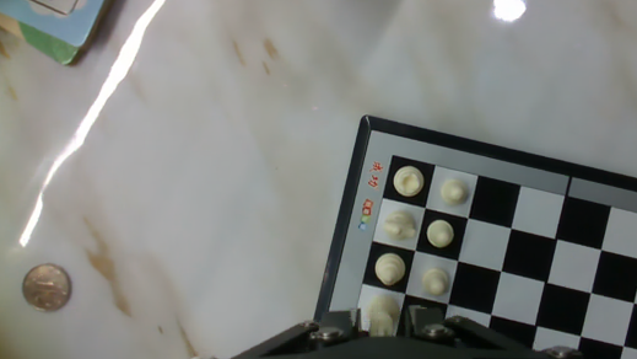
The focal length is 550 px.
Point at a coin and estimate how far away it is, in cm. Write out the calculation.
Pixel: (46, 283)
Edge pixels: (22, 287), (71, 287)
Span in pixels = 71 - 22 = 49 px
Actual span ~ 2.6 cm
Depth = focal length * actual span / span in pixels = 550 * 2.6 / 49 = 29.2 cm
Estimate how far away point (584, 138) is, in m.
0.297
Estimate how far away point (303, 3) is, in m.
0.295
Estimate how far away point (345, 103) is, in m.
0.295
